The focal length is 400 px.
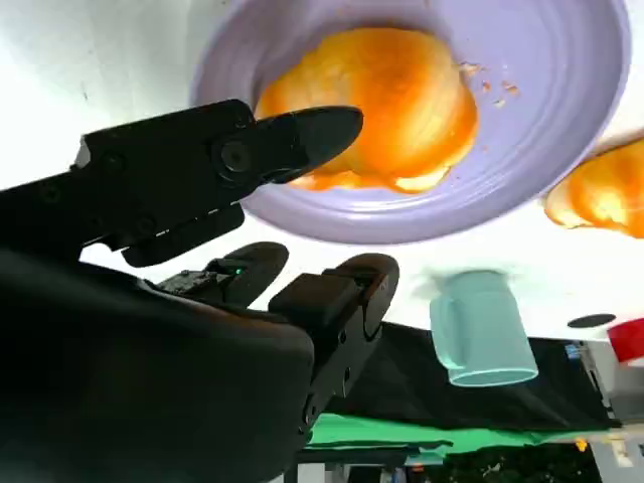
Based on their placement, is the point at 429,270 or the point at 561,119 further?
the point at 429,270

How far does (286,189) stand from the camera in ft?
0.822

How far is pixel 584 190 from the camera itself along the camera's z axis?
0.238 meters

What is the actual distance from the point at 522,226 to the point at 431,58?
0.210m

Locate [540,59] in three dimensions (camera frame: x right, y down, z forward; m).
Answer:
(0.099, -0.084, 0.177)

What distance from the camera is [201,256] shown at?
13.19 inches

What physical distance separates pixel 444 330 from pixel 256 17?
314 millimetres

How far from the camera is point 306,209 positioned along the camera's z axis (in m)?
0.266

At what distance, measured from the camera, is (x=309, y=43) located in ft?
0.556

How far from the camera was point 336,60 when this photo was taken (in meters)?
0.152

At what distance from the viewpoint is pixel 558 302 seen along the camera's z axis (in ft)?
1.527

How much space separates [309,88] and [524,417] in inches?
35.53

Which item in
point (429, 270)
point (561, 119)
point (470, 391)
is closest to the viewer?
point (561, 119)

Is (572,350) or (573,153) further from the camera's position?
(572,350)

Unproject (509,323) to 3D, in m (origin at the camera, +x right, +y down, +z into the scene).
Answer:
(0.172, 0.072, 0.361)

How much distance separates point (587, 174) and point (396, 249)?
0.501 feet

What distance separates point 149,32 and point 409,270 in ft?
0.954

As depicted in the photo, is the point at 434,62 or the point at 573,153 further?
the point at 573,153

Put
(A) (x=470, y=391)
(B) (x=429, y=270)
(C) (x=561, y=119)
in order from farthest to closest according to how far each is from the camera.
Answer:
(A) (x=470, y=391)
(B) (x=429, y=270)
(C) (x=561, y=119)

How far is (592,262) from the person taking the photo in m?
0.371

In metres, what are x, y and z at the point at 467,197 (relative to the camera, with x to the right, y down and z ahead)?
(0.095, -0.031, 0.259)

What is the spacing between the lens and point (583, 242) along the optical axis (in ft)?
1.111

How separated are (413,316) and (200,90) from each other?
1.334ft
